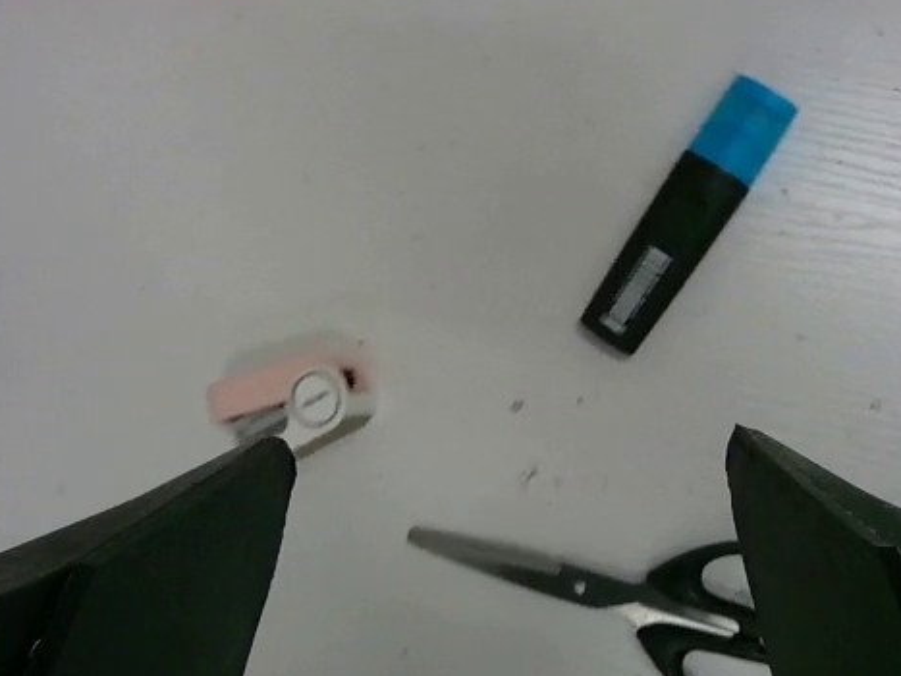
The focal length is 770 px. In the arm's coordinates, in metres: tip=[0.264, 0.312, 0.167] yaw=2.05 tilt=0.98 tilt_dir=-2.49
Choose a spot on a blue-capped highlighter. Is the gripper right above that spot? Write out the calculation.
Blue-capped highlighter: at (685, 244)
Where the gripper would land: (618, 433)
Offset right in the image ≈ 0.027 m
Offset up in the image ≈ 0.066 m
Image right, in the arm's axes = (cos(yaw), sin(yaw)) = (cos(2.05), sin(2.05)) = (-0.461, 0.887)
Image up, in the arm's axes = (-sin(yaw), cos(yaw)) = (-0.887, -0.461)
Move = offset right × image right + offset up × image up = 0.027 × (-0.461, 0.887) + 0.066 × (-0.887, -0.461) = (-0.071, -0.006) m
New position = tip + move = (0.264, 0.312) + (-0.071, -0.006) = (0.193, 0.306) m
Length of the move = √((-0.071)² + (-0.006)²) = 0.071 m
Lined up (within 0.02 m)? 0.071 ≥ 0.02, so no
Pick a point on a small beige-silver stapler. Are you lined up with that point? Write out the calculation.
Small beige-silver stapler: at (300, 400)
Where the gripper would land: (618, 433)
Offset right in the image ≈ -0.116 m
Offset up in the image ≈ 0.013 m
Image right, in the arm's axes = (cos(yaw), sin(yaw)) = (cos(2.05), sin(2.05)) = (-0.461, 0.887)
Image up, in the arm's axes = (-sin(yaw), cos(yaw)) = (-0.887, -0.461)
Move = offset right × image right + offset up × image up = -0.116 × (-0.461, 0.887) + 0.013 × (-0.887, -0.461) = (0.042, -0.109) m
New position = tip + move = (0.264, 0.312) + (0.042, -0.109) = (0.306, 0.203) m
Length of the move = √(0.042² + (-0.109)²) = 0.117 m
Lined up (within 0.02 m)? 0.117 ≥ 0.02, so no
